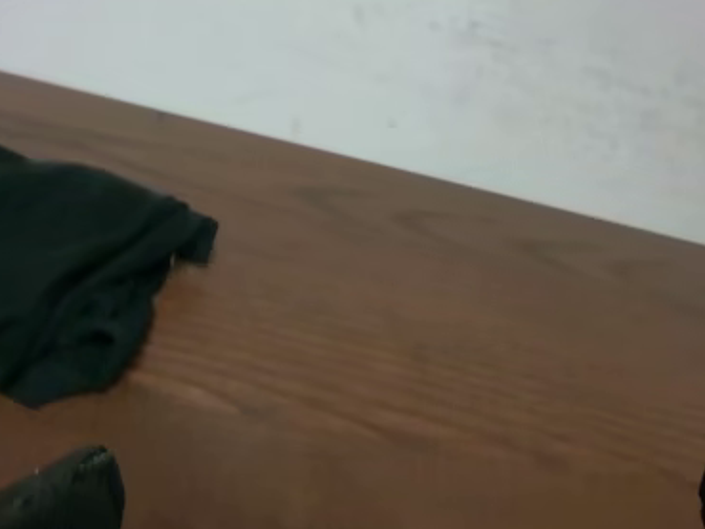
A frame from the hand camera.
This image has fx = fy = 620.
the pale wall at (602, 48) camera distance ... 54 cm
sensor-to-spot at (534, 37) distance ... 54 cm
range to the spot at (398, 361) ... 38 cm
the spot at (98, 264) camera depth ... 36 cm
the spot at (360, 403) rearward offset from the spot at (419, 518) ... 5 cm
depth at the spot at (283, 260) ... 44 cm
